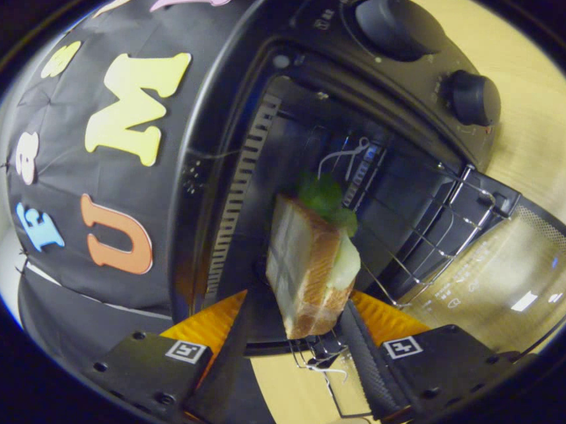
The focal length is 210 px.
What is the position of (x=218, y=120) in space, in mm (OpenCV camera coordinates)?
(-23, -37, 66)

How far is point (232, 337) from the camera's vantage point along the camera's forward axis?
79 mm

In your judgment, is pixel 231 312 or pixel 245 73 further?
pixel 231 312

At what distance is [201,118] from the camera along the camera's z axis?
0.207ft

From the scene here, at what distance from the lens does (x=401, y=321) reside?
0.265 feet

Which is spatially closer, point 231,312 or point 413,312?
point 231,312

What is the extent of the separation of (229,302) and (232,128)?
0.365ft

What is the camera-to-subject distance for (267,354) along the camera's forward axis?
170 millimetres

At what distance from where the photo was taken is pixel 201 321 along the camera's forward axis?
89mm

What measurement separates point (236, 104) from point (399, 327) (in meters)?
0.130

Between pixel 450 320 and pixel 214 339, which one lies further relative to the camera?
pixel 450 320

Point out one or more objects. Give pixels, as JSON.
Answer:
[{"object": "wire rack", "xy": [427, 230]}, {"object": "green leaf", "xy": [321, 197]}, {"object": "smaller knob", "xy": [472, 98]}, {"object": "large knob", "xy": [394, 26]}]

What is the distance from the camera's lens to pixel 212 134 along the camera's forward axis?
0.068 m

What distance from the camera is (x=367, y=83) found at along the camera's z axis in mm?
67

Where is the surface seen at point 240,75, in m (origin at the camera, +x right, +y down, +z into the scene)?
(-0.016, -0.054, 0.058)

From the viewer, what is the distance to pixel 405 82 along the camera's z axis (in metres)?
0.062

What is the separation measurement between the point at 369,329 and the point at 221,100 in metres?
0.127
